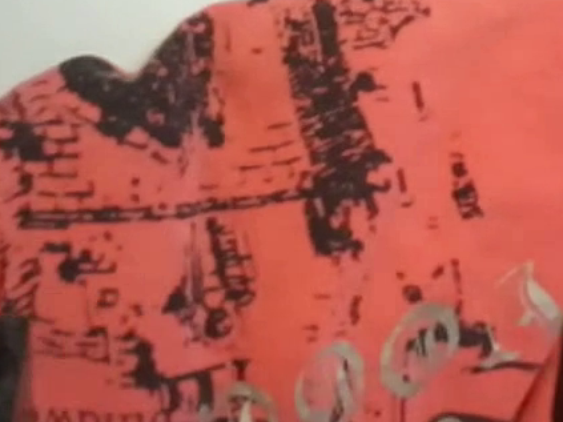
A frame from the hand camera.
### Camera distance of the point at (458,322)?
Approx. 26.6cm

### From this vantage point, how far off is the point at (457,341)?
Approx. 26.6cm

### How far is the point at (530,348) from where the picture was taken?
Approx. 27.2cm

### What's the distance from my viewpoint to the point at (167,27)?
Approx. 27.6cm

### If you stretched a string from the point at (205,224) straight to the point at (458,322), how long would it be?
Approx. 7.1cm

